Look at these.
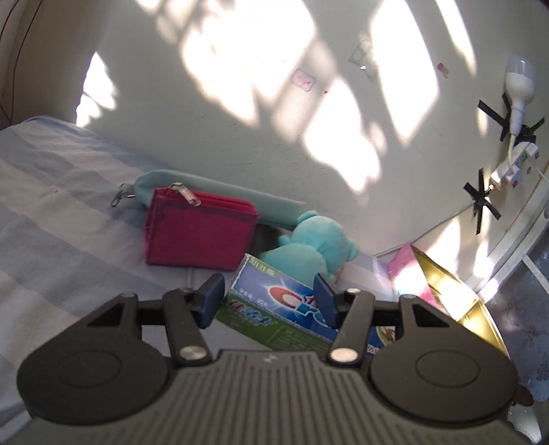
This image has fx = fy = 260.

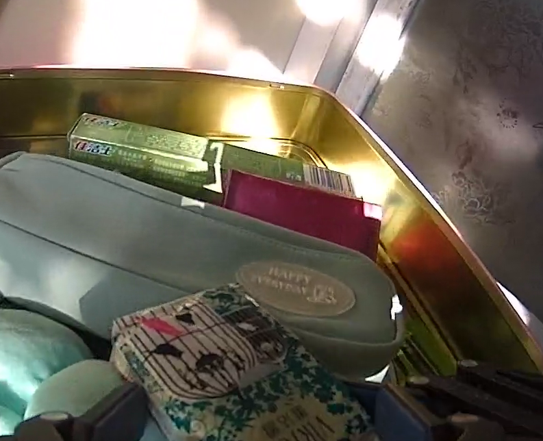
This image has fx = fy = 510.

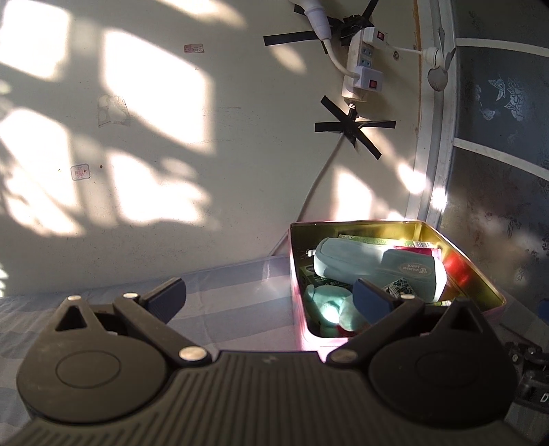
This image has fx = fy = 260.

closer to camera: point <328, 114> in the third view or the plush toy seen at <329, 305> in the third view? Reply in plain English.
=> In the depth comparison of point <328, 114> in the third view and the plush toy seen at <329, 305> in the third view, the closer one is the plush toy seen at <329, 305> in the third view.
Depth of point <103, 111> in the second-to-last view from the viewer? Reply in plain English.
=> Relative to the camera, point <103, 111> in the second-to-last view sits at a depth of 35.3 centimetres.
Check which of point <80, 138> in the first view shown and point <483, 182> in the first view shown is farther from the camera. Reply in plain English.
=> Between point <80, 138> in the first view shown and point <483, 182> in the first view shown, the one lying at greater depth is point <483, 182> in the first view shown.
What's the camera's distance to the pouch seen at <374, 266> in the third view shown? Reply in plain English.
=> The camera's distance to the pouch seen at <374, 266> in the third view shown comes out to 35.8 centimetres.
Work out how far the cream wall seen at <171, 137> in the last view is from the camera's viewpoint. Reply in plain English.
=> The camera depth at the cream wall seen at <171, 137> in the last view is 36.0 centimetres.
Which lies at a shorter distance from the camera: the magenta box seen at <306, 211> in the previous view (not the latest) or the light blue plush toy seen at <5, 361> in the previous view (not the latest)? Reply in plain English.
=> For the magenta box seen at <306, 211> in the previous view (not the latest) versus the light blue plush toy seen at <5, 361> in the previous view (not the latest), closer to the camera is the light blue plush toy.
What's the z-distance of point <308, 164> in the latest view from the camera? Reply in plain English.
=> The estimated depth of point <308, 164> in the latest view from the camera is 47.3 centimetres.
